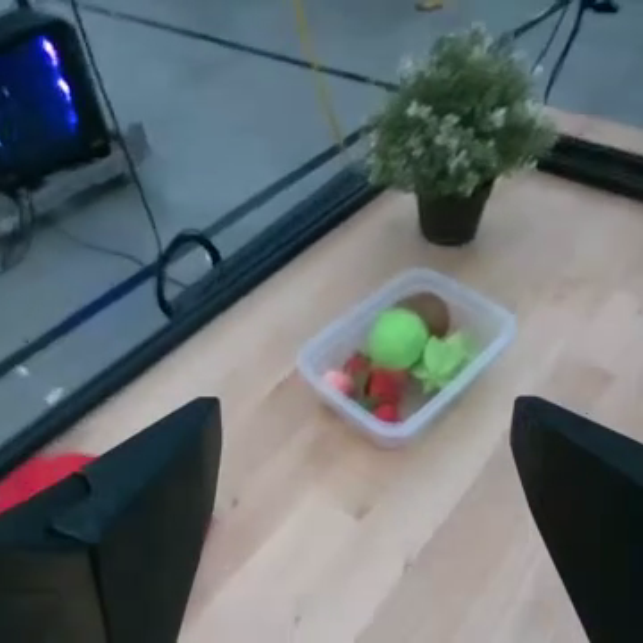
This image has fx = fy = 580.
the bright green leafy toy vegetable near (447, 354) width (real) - 1.4 in
